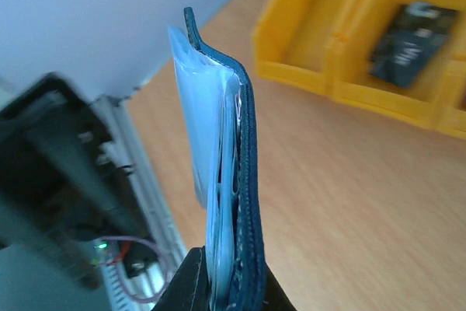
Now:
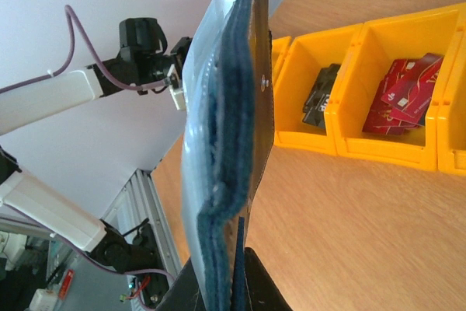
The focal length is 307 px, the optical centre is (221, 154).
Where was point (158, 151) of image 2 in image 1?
[131, 75]
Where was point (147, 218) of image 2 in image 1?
[121, 165]
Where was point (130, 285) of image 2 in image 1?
[103, 245]
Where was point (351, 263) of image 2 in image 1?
[429, 262]
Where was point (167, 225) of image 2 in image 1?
[152, 175]
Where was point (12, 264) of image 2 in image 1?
out of view
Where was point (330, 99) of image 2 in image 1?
[454, 54]
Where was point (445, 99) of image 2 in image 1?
out of view
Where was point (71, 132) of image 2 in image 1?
[12, 32]
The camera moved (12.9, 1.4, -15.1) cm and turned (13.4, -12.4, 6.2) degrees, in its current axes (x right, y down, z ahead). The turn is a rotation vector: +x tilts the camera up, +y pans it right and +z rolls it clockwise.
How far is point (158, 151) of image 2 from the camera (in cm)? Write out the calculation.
In image 1: (131, 75)
Lens distortion: small
Without the rotation = (131, 75) rotated by (-13.4, 12.4, -6.2) degrees = (198, 156)
Parallax in x = 198 - 158 = 40 px
Pixels from centre = 198 - 221 = -23 px
Depth = (focal length * move right - pixels from centre * move ahead) / parallax = (307 * 12.9 - (-23) * (-15.1)) / 40 = (3960.3 - 347.3) / 40 = 3613 / 40 = 90.3 cm
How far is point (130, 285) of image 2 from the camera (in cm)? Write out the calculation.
In image 1: (103, 245)
Lens distortion: small
Without the rotation = (103, 245) rotated by (-13.4, 12.4, -6.2) degrees = (181, 332)
Parallax in x = 181 - 130 = 51 px
Pixels from centre = 181 - 221 = -40 px
Depth = (focal length * move right - pixels from centre * move ahead) / parallax = (307 * 12.9 - (-40) * (-15.1)) / 51 = (3960.3 - 604) / 51 = 3356.3 / 51 = 65.8 cm
